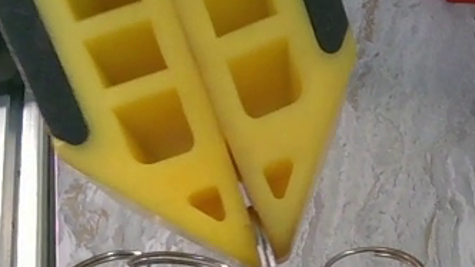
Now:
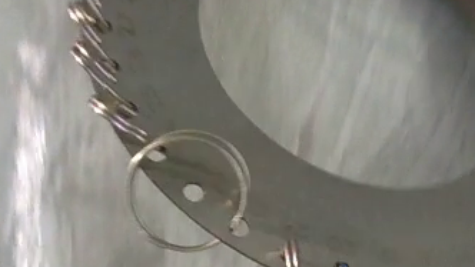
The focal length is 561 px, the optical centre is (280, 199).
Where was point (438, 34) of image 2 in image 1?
[382, 134]
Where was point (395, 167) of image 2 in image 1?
[376, 209]
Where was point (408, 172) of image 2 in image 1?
[385, 210]
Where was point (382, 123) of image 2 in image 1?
[362, 186]
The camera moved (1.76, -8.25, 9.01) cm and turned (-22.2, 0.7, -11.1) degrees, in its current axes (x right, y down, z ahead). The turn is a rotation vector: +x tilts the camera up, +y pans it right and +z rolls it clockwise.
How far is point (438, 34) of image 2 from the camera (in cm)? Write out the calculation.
Match in image 1: (382, 134)
Lens distortion: small
With the camera's turn undone = (382, 134) rotated by (22.2, -0.7, 11.1) degrees = (422, -83)
Parallax in y = -83 - 34 = -117 px
Pixels from centre = -83 - 199 = -282 px
Depth = (focal length * move down - pixels from centre * move ahead) / parallax = (561 * (-8.25) - (-282) * 9.01) / (-117) = (-4628.25 - (-2540.82)) / (-117) = -2087.43 / (-117) = 17.8 cm
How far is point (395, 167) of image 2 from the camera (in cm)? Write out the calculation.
Match in image 1: (376, 209)
Lens distortion: small
With the camera's turn undone = (376, 209) rotated by (22.2, -0.7, 11.1) degrees = (393, 3)
Parallax in y = 3 - 167 = -164 px
Pixels from centre = 3 - 199 = -196 px
Depth = (focal length * move down - pixels from centre * move ahead) / parallax = (561 * (-8.25) - (-196) * 9.01) / (-164) = (-4628.25 - (-1765.96)) / (-164) = -2862.29 / (-164) = 17.5 cm
